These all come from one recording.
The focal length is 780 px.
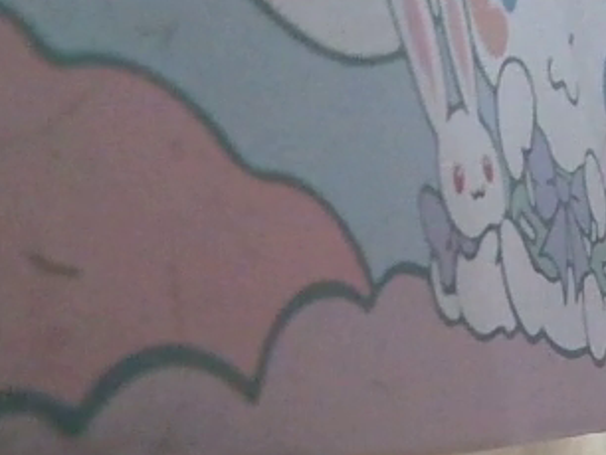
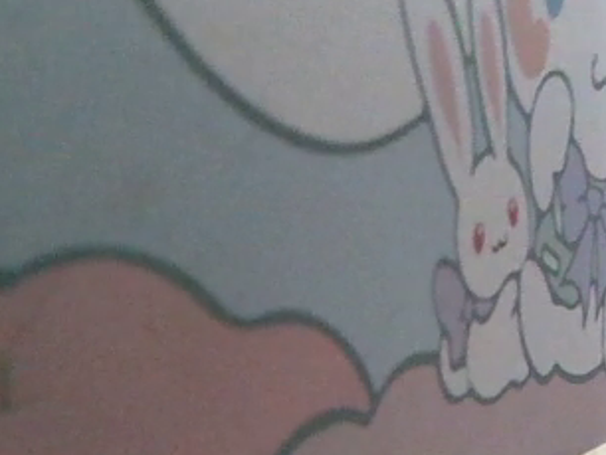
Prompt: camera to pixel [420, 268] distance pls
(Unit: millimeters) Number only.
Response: 63

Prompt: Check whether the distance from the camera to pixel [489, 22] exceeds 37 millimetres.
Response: Yes

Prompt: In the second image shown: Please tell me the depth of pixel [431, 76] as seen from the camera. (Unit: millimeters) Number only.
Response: 63

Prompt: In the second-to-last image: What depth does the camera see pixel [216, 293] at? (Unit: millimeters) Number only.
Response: 47

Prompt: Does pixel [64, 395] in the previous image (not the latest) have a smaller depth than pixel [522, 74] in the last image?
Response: Yes

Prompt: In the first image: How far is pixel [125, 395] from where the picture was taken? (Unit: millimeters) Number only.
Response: 42

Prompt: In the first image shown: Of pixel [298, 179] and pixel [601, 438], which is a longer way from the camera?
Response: pixel [601, 438]

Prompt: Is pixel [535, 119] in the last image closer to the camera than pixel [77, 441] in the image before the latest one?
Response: No

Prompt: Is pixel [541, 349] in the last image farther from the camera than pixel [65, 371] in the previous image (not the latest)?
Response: Yes

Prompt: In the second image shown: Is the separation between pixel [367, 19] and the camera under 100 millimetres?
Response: Yes

